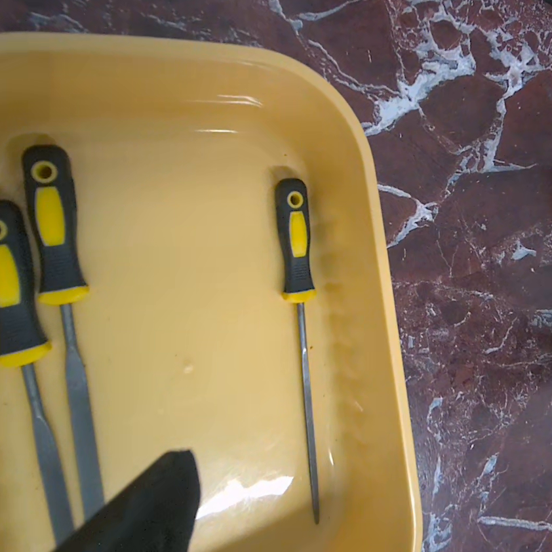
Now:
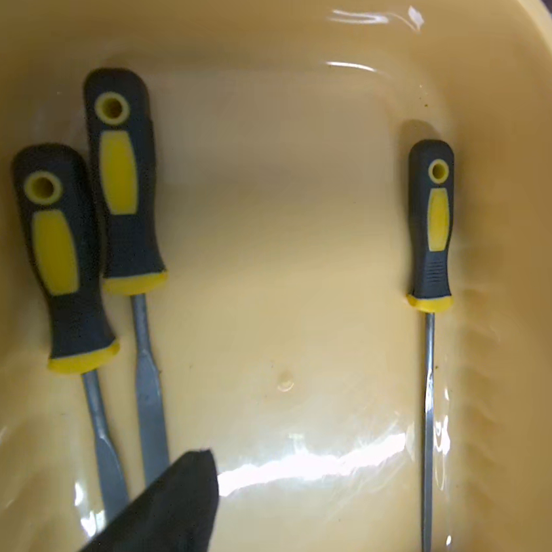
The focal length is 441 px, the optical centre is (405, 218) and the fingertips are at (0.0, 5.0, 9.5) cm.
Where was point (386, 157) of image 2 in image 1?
[260, 192]
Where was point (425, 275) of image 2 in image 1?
[292, 275]
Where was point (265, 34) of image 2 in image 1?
[156, 112]
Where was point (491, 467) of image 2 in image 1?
[361, 417]
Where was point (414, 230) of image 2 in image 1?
[282, 243]
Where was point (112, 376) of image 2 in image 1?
[46, 368]
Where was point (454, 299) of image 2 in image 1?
[318, 292]
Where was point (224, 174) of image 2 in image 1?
[131, 211]
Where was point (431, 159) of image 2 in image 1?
[289, 191]
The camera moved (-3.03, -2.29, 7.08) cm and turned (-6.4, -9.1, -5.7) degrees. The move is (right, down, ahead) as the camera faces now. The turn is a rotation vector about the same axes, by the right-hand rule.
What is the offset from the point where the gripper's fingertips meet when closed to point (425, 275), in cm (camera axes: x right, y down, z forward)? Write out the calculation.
Same point in image 1: (292, 275)
Lens distortion: small
With the camera's turn undone = (292, 275) rotated by (6.4, 9.1, 5.7) degrees = (362, 217)
Shift in x = 362 - 425 = -63 px
Pixels from centre = 362 - 405 = -43 px
Depth = (focal length * move right - pixels from centre * move ahead) / shift = (441 * (-3.03) - (-43) * 7.08) / (-63) = (-1336.23 - (-304.44)) / (-63) = -1031.79 / (-63) = 16.4 cm
Right of the camera = (x - centre x) * depth / focal length = (425 - 405) * 16.4 / 441 = 0.7 cm
Down from the camera = (y - centre y) * depth / focal length = (275 - 218) * 16.4 / 441 = 2.1 cm
Offset = (right, down, depth) - fingertips = (0.7, 2.1, 16.4) - (0.0, 5.0, 9.5) = (0.7, -2.9, 6.9) cm
If I closed now, would that point be between the fingertips? no
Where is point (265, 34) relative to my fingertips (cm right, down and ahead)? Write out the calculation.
Same point in image 1: (156, 112)
Lens distortion: small
With the camera's turn undone = (156, 112) rotated by (6.4, 9.1, 5.7) degrees = (248, 48)
Shift in x = 248 - 265 = -17 px
Pixels from centre = 248 - 405 = -157 px
Depth = (focal length * move right - pixels from centre * move ahead) / shift = (441 * (-3.03) - (-157) * 7.08) / (-17) = (-1336.23 - (-1111.56)) / (-17) = -224.67 / (-17) = 13.2 cm
Right of the camera ≈ -4.2 cm
Down from the camera ≈ -5.2 cm
Offset = (right, down, depth) - fingertips = (-4.2, -5.2, 13.2) - (0.0, 5.0, 9.5) = (-4.2, -10.2, 3.7) cm
If I closed now, would that point be between the fingertips? no
